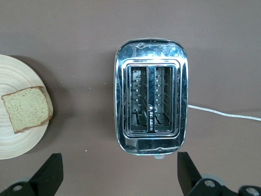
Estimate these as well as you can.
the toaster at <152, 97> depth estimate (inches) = 16.0
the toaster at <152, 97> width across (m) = 0.154
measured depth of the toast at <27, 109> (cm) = 54.0
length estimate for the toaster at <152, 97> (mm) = 249
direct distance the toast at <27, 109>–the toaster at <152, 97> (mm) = 363
